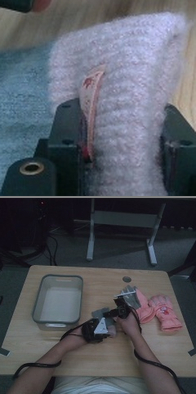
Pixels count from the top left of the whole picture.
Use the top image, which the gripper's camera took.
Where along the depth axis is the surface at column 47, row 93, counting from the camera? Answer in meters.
0.120
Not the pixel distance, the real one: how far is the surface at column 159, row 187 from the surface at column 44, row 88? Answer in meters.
0.066
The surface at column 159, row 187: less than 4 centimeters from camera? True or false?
False.
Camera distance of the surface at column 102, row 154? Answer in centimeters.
8.5
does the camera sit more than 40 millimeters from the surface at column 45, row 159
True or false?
True.
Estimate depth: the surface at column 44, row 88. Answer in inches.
4.8
